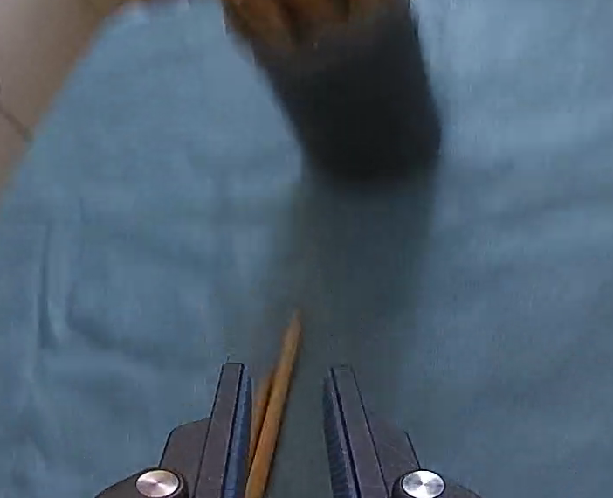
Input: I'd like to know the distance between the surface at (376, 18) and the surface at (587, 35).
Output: approximately 16.1cm
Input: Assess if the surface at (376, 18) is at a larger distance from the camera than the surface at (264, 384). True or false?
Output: false
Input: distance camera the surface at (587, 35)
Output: approximately 26.2cm
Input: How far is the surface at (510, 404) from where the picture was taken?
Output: approximately 18.8cm
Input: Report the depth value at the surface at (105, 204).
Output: approximately 33.1cm
